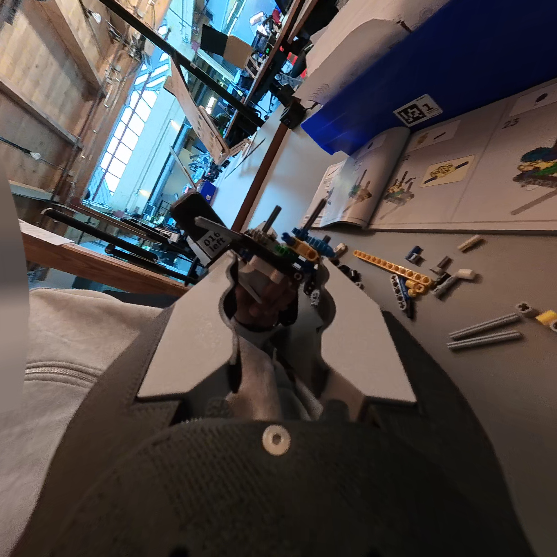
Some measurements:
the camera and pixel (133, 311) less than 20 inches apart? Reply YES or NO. YES
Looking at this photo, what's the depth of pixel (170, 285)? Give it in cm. 189.5 centimeters
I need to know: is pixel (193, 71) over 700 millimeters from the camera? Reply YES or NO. YES
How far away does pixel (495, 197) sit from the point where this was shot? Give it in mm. 179 millimeters
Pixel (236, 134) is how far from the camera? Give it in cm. 398.2 centimeters
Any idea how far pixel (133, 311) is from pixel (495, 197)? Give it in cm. 41.4 centimeters
